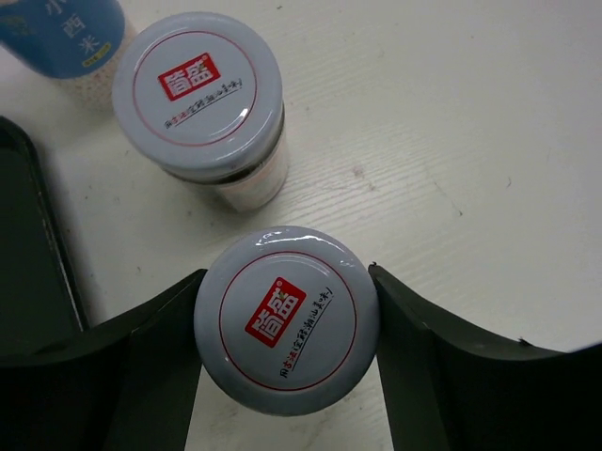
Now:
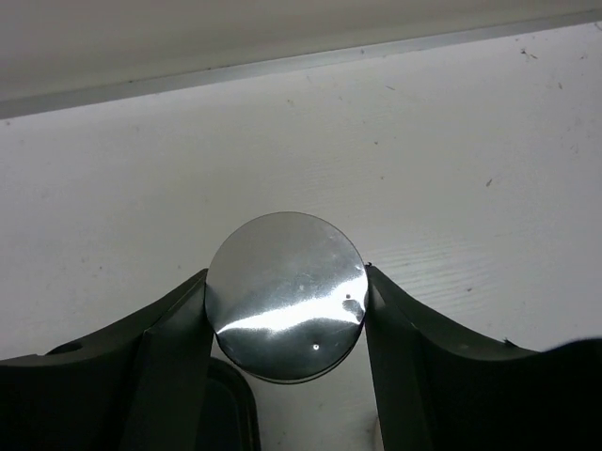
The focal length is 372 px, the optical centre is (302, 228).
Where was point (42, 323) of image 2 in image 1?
out of view
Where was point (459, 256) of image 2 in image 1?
out of view
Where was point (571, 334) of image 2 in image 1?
[393, 32]
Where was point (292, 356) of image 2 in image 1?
moved
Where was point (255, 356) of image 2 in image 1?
moved
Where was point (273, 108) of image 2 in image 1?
out of view
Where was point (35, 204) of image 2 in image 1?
out of view
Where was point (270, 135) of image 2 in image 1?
out of view
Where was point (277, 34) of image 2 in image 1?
out of view
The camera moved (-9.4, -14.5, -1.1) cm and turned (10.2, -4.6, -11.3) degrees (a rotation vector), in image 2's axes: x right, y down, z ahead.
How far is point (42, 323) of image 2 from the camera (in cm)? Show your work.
In image 1: out of view, so can't triangulate
Estimated depth ≈ 26.8 cm
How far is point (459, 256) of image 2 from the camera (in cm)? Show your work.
In image 1: out of view, so can't triangulate
Estimated depth ≈ 28.1 cm
